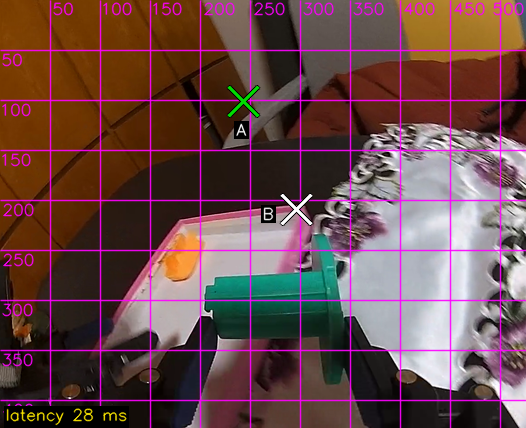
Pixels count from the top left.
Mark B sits 282 millimetres from the camera.
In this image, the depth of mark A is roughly 1400 millimetres.
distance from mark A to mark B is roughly 1274 millimetres
